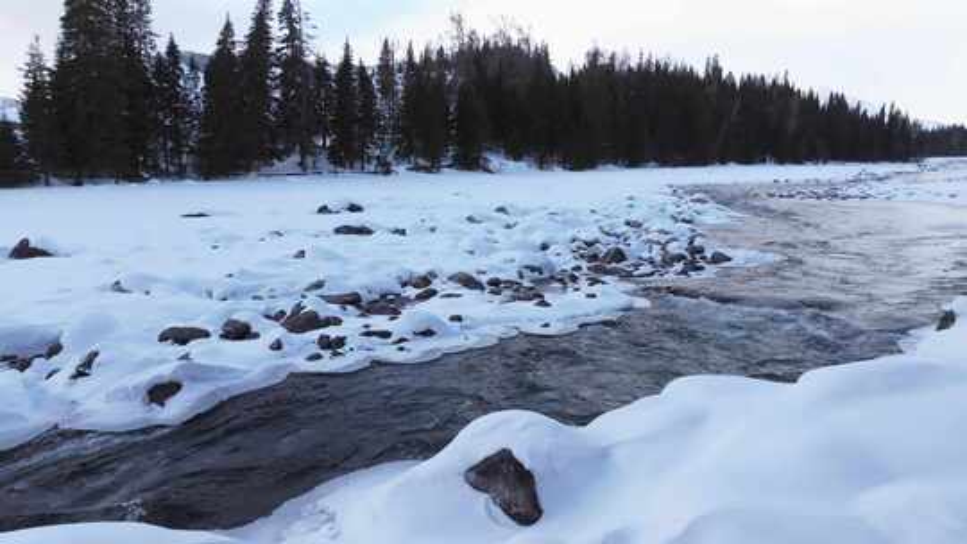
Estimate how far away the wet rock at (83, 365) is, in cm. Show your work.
Edges: (95, 350), (77, 379)
Real size ≈ 27.1 cm
Apparent size = √((95 - 77)² + (379 - 350)²) = 34 px
Focal length ≈ 660 px
Distance = focal length · real size / apparent size = 660 · 27.1 / 34 = 526.1 cm
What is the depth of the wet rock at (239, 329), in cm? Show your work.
Edges: (219, 334), (258, 334)
Real size ≈ 36.1 cm
Apparent size = 258 - 219 = 39 px
Distance = focal length · real size / apparent size = 660 · 36.1 / 39 = 610.9 cm
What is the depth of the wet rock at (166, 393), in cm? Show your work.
Edges: (148, 403), (174, 380)
Real size ≈ 25.9 cm
Apparent size = √((174 - 148)² + (403 - 380)²) = 35 px
Distance = focal length · real size / apparent size = 660 · 25.9 / 35 = 488.4 cm
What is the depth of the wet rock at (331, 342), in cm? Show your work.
Edges: (316, 341), (346, 343)
Real size ≈ 27.3 cm
Apparent size = √((346 - 316)² + (343 - 341)²) = 30 px
Distance = focal length · real size / apparent size = 660 · 27.3 / 30 = 600.6 cm
